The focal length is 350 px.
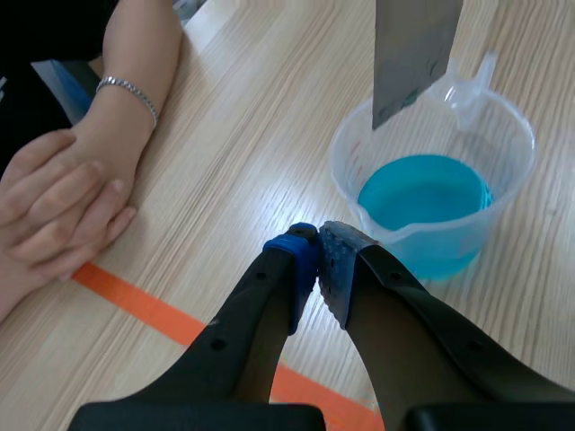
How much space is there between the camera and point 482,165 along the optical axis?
206 millimetres

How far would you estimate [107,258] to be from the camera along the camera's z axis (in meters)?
0.31

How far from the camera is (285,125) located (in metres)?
0.33

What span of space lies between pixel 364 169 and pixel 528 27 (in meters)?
0.22

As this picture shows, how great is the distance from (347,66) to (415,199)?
186 mm

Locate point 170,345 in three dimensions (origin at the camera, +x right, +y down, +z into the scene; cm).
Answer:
(-8.6, 8.8, 25.2)

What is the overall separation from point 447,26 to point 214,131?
0.27 meters

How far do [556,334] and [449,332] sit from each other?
0.17m

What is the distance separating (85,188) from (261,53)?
24.5 cm

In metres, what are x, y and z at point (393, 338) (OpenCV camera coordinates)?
(0.024, 0.027, 0.081)

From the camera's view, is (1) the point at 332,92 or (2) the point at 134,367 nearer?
(2) the point at 134,367

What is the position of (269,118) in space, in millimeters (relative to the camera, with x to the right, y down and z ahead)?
(-20, -101, 342)

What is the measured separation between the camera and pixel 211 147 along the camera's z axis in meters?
0.35

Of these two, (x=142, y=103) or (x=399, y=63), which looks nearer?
(x=399, y=63)

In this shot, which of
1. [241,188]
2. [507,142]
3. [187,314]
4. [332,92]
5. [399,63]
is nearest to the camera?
[399,63]

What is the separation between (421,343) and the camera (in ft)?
0.23

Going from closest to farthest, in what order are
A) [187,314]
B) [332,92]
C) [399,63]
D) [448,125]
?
[399,63] → [448,125] → [187,314] → [332,92]

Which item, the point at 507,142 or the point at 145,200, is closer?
the point at 507,142

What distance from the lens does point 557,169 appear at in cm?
23.4

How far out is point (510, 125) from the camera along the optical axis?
0.550 ft

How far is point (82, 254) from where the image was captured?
28.5 cm

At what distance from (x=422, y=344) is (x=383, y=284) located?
15mm

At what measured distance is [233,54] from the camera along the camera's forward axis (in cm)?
41.9
